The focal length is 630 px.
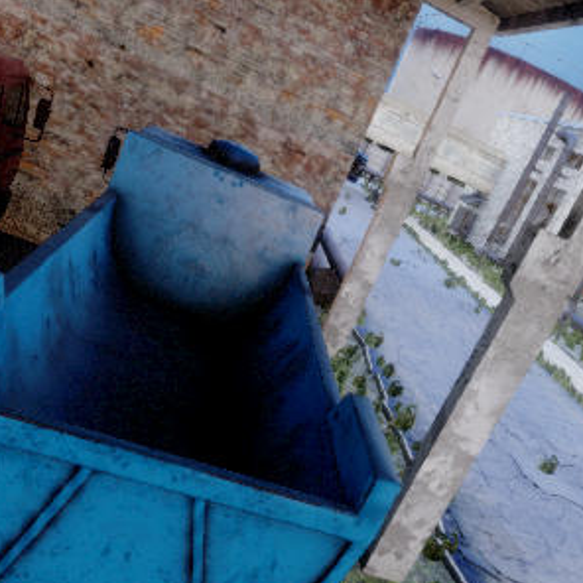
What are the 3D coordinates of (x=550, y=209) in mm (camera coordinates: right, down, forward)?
(21110, -6418, 50397)

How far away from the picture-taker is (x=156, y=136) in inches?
369

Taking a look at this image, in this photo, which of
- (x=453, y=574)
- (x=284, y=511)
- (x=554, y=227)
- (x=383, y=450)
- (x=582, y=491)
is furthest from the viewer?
(x=554, y=227)

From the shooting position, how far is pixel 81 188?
13.9 metres

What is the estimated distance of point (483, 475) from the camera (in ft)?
39.9

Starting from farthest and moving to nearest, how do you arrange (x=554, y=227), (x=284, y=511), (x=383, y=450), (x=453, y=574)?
(x=554, y=227)
(x=453, y=574)
(x=383, y=450)
(x=284, y=511)

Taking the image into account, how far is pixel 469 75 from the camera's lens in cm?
1288

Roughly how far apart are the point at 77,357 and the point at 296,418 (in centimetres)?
231

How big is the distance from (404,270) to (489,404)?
22.9 meters

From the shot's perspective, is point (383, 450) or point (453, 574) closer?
point (383, 450)

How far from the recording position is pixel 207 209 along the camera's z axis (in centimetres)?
885

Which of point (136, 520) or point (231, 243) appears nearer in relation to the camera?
point (136, 520)

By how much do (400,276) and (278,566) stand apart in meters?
24.8

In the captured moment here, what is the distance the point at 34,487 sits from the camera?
3547mm

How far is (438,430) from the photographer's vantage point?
7.43m

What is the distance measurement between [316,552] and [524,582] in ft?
22.4

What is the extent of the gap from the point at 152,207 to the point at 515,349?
5.06 m

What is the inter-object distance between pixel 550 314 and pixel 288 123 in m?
8.29

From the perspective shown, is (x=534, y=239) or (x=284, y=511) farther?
(x=534, y=239)

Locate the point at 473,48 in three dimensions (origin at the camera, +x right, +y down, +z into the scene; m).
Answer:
(3.66, -4.75, 12.73)

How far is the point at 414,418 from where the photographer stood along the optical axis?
12.8 metres

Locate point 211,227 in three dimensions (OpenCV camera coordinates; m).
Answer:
(-1.06, -0.83, 8.89)

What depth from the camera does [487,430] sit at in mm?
7376
